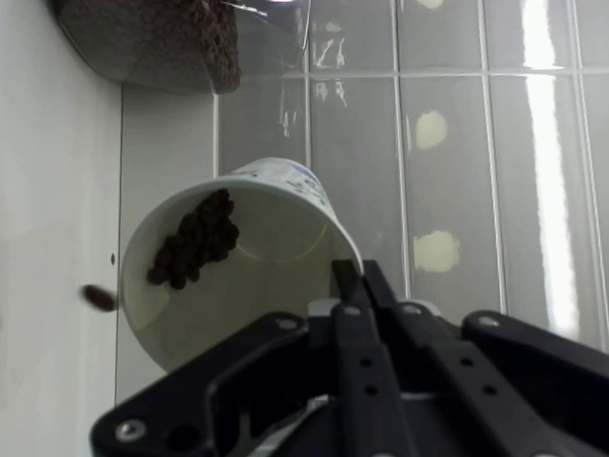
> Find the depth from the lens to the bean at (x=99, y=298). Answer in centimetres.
40.4 cm
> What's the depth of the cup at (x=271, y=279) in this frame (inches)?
8.8 in
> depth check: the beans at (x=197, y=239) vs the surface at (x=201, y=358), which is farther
the beans at (x=197, y=239)
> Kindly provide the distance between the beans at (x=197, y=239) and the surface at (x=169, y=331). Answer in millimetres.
40 mm
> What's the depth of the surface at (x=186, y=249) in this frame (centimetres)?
19.1 cm
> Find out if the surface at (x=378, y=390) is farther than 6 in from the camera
nope
